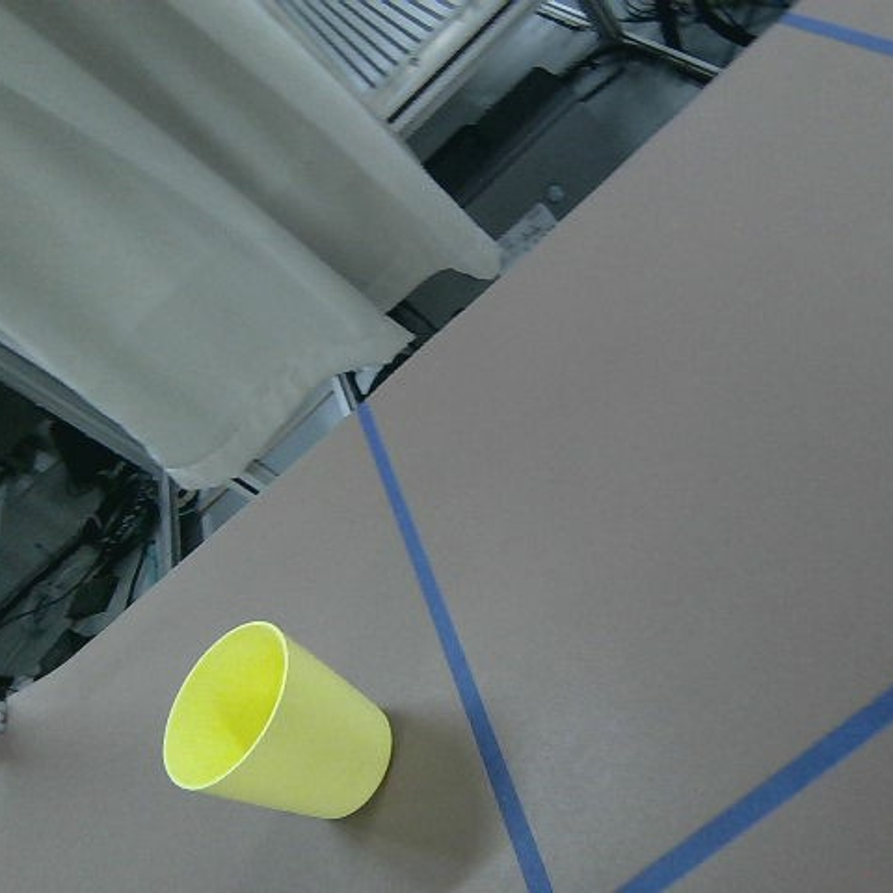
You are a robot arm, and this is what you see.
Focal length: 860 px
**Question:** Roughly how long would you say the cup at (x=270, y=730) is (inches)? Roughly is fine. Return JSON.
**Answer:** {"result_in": 4}

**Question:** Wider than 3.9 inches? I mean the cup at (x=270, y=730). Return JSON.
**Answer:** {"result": false}

